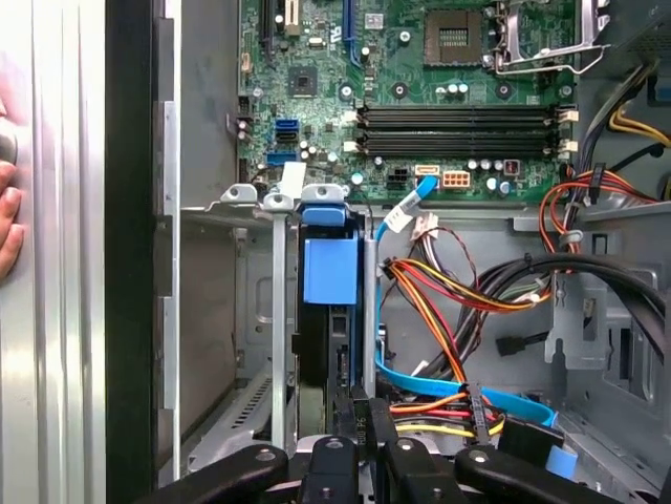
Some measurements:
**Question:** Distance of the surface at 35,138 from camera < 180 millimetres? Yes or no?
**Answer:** No.

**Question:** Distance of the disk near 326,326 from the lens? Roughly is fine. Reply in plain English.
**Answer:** The disk near 326,326 lies at roughly 173 millimetres from the camera.

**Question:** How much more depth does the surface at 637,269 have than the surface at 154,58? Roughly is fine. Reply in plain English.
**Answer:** The surface at 637,269 is more remote from the camera than the surface at 154,58 by 70 millimetres.

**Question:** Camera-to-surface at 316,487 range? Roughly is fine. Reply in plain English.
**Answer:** The surface at 316,487 sits 89 millimetres from the camera.

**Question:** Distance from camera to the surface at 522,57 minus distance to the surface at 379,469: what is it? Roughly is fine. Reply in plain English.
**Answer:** Along the optical axis, the surface at 522,57 is offset behind the surface at 379,469 by 185 millimetres.

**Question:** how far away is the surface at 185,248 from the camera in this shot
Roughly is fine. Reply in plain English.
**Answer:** Judging by eye, the surface at 185,248 is 222 millimetres from the camera.

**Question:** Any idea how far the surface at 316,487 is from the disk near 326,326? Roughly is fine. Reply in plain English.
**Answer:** The straight-line distance between the surface at 316,487 and the disk near 326,326 is 87 millimetres.

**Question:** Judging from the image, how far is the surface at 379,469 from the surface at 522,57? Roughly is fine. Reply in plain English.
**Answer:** The vector from the surface at 379,469 to the surface at 522,57 has a length of 300 millimetres.

